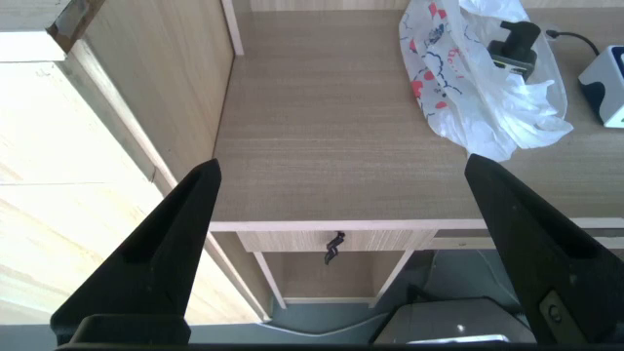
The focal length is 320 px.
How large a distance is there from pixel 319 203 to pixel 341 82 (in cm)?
23.0

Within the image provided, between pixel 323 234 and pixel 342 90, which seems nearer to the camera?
pixel 323 234

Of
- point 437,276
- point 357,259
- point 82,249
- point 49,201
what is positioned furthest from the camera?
point 437,276

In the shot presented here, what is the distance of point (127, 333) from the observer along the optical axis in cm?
6.6

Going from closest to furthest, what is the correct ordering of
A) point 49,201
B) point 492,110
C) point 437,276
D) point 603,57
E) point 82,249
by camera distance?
point 49,201, point 492,110, point 82,249, point 603,57, point 437,276

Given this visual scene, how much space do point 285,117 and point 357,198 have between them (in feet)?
0.559

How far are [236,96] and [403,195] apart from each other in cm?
29.7

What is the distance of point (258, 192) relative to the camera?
41.1 centimetres

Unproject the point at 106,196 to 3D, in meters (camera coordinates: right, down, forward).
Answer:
(-0.194, 0.013, 0.302)

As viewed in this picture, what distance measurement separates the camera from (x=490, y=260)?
3.505 feet

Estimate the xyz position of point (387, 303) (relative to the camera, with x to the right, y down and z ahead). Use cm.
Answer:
(23.3, 37.7, 100.1)

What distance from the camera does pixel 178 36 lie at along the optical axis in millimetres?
332

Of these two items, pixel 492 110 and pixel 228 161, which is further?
pixel 228 161

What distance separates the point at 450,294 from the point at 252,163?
34.13 inches

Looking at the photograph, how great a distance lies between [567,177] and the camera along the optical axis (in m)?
0.428

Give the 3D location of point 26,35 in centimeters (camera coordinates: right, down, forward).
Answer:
(-14.9, -7.7, 16.7)

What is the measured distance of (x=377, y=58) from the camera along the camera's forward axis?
56.1cm

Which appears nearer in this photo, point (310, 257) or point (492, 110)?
point (492, 110)

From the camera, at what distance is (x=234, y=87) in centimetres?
51.7

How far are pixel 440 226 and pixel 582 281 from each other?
34.2cm

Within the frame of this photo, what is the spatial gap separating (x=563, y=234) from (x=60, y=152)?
30.7 centimetres

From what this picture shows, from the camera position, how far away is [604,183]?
42.4 cm

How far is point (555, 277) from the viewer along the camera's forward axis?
0.268ft
